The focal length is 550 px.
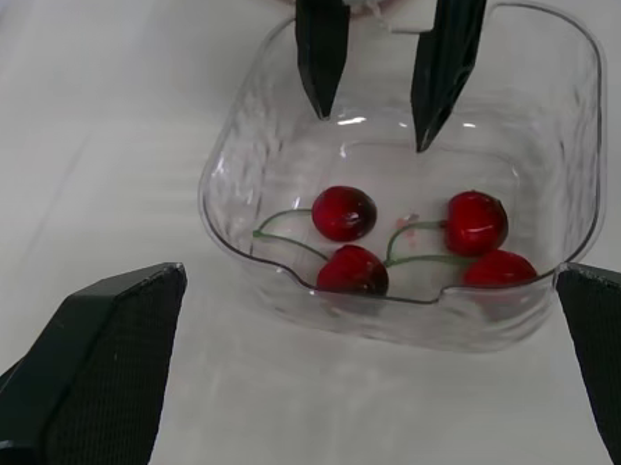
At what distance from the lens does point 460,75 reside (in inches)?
8.46

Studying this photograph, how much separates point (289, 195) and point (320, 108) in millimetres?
52

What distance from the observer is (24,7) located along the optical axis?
1.533 ft

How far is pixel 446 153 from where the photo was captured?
0.937ft

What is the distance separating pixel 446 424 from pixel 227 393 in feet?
0.305

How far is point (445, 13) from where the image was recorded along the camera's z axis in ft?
0.638

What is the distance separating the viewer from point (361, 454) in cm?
21.1

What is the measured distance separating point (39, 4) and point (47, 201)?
0.754 feet

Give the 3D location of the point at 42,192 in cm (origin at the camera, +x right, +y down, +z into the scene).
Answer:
(-16.5, -2.5, 33.9)

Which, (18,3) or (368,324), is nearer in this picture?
(368,324)

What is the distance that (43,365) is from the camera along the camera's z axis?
0.063 metres

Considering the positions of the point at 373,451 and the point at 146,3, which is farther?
the point at 146,3

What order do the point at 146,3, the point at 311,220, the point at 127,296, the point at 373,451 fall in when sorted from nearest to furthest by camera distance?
the point at 127,296, the point at 373,451, the point at 311,220, the point at 146,3

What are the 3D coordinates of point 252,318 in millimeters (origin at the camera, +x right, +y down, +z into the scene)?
(-27, 40, 254)

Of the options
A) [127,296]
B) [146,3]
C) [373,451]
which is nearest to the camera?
[127,296]

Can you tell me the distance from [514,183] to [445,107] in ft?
0.216

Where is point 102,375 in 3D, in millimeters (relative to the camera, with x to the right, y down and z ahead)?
(-25, 17, 66)

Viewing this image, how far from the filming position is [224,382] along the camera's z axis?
24.0 centimetres

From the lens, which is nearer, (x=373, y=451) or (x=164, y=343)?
(x=164, y=343)

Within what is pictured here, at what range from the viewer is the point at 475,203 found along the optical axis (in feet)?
0.830

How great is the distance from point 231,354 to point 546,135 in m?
0.191

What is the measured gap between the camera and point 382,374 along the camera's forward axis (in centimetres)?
22.8

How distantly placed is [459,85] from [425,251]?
77 mm
